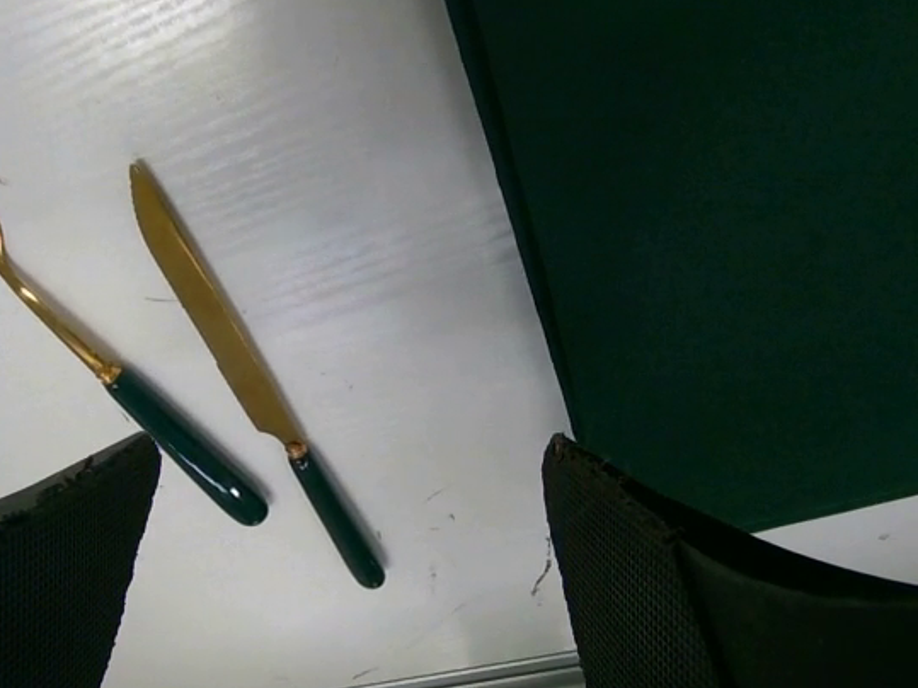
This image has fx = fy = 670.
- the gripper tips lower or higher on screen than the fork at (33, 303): lower
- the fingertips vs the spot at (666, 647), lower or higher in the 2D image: higher
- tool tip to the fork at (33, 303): 13.1 cm
